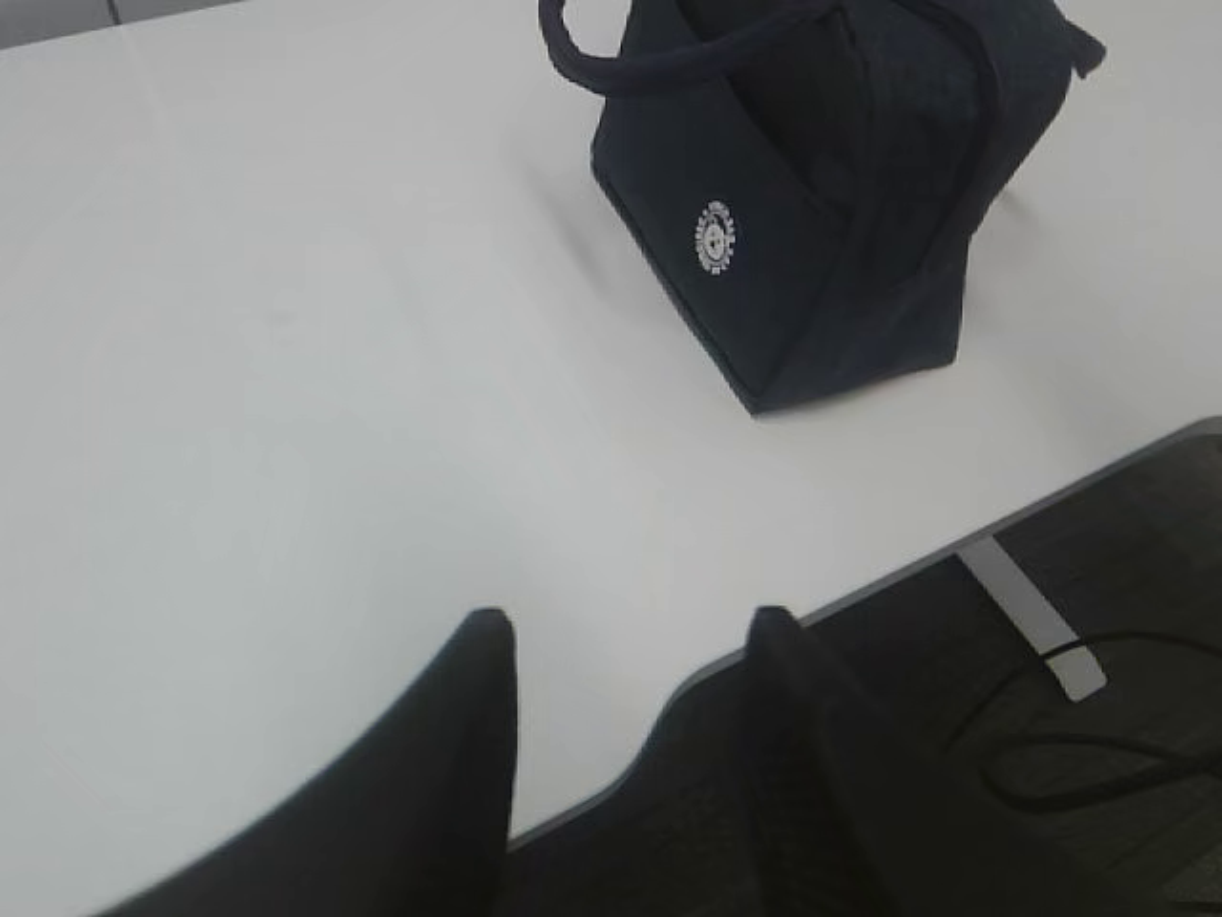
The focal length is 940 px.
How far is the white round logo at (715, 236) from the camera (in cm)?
45.1
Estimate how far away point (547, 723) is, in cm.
39.3
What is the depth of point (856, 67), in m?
0.359
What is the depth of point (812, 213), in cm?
40.2
